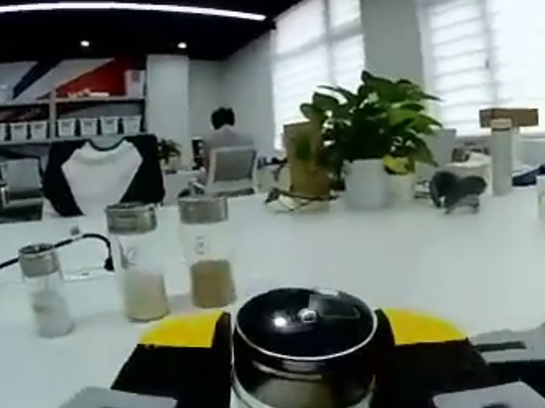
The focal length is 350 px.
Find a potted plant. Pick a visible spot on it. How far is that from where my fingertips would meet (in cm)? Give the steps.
Where the fingertips would meet: at (299, 293), depth ≈ 12.4 cm
Potted plant: at (377, 122), depth ≈ 83.7 cm
Ahead = object depth − fingertip depth = 83.7 − 12.4 = 71.3 cm
Right of the fingertips ≈ 17.9 cm
Down from the fingertips ≈ -14.3 cm
Total distance = √(ahead² + right² + down²) = √(71.3² + 17.9² + (-14.3)²) = 74.9 cm
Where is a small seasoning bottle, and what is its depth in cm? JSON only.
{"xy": [40, 262], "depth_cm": 24.8}
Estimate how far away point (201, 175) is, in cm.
298.9
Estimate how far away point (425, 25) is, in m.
2.511
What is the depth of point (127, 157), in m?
1.110
